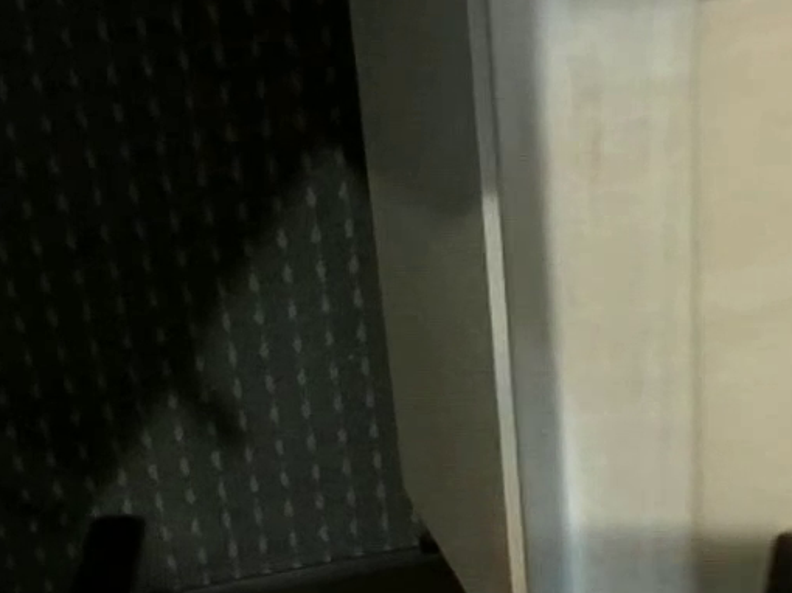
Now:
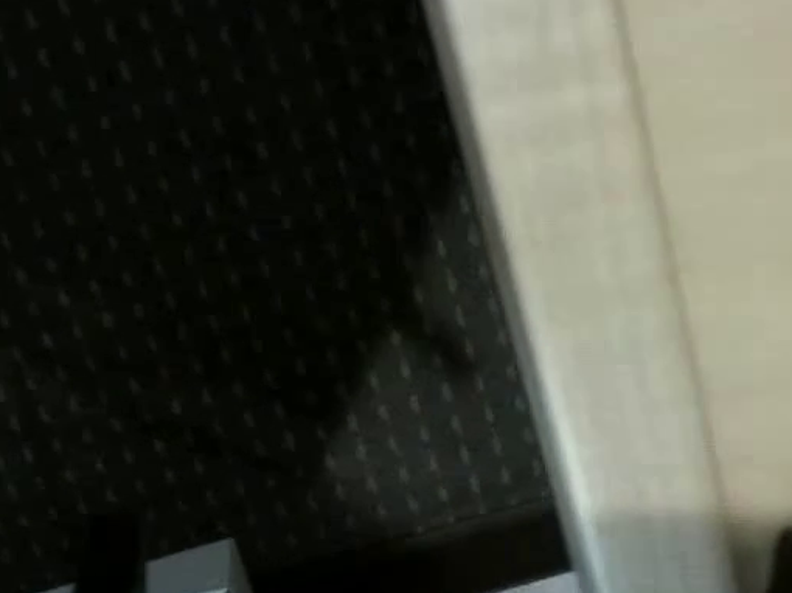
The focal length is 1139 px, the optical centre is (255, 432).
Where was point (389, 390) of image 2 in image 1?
[160, 451]
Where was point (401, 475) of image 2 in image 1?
[165, 534]
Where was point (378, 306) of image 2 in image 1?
[160, 369]
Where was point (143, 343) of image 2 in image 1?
out of view
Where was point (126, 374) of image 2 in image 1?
out of view
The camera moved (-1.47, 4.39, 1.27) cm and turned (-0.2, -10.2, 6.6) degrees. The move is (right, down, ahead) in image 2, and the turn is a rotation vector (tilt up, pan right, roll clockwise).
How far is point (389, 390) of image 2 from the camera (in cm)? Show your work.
Same point in image 1: (160, 451)
Lens distortion: small
Corrected for the turn = (160, 451) rotated by (0.2, 10.2, -6.6) degrees = (365, 446)
Disparity in y = 446 − 390 = 56 px
Pixels from centre = 446 − 432 = 14 px
Depth = (focal length × move down − pixels from centre × move ahead) / disparity = (1139 × 4.39 − 14 × 1.27) / 56 = (5000.21 − 17.78) / 56 = 4982.43 / 56 = 89.0 cm
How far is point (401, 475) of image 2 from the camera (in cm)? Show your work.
Same point in image 1: (165, 534)
Lens distortion: small
Corrected for the turn = (165, 534) rotated by (0.2, 10.2, -6.6) degrees = (380, 528)
Disparity in y = 528 − 475 = 53 px
Pixels from centre = 528 − 432 = 96 px
Depth = (focal length × move down − pixels from centre × move ahead) / disparity = (1139 × 4.39 − 96 × 1.27) / 53 = (5000.21 − 121.92) / 53 = 4878.29 / 53 = 92.0 cm
